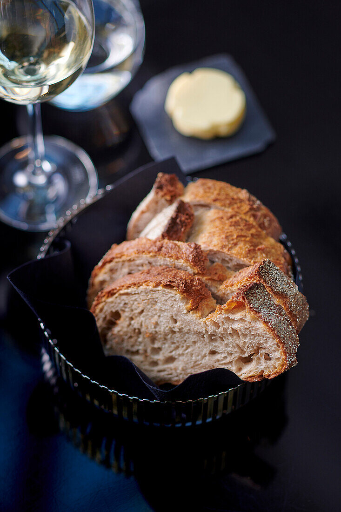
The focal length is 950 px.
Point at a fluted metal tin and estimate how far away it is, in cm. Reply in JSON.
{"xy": [133, 402], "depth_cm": 54.9}
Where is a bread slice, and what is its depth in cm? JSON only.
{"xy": [192, 326], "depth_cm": 56.0}
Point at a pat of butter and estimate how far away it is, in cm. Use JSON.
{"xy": [205, 103], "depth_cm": 75.0}
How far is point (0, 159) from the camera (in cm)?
74.7
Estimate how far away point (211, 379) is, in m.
0.543
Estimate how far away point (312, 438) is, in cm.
61.5
